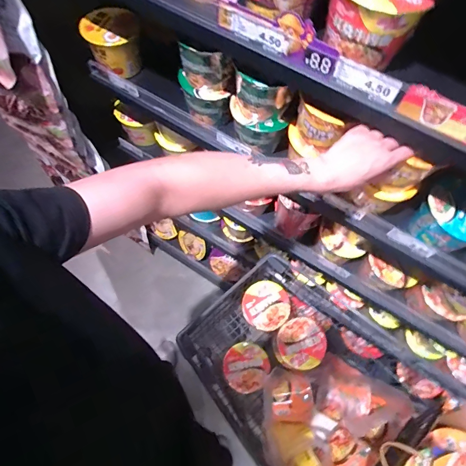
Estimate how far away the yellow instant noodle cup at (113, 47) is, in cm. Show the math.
Edges: (118, 7), (119, 76)
True span ≈ 16.9 cm
Span in the image = sqrt((119 - 118)^2 + (76 - 7)^2) = 69 px
Focal length ≈ 330 px
Depth = focal length * true span / span in the image = 330 * 16.9 / 69 = 80.8 cm
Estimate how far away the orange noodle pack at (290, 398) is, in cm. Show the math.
Edges: (292, 374), (292, 422)
True span ≈ 13.4 cm
Span in the image = 422 - 374 = 48 px
Depth = focal length * true span / span in the image = 330 * 13.4 / 48 = 92.1 cm
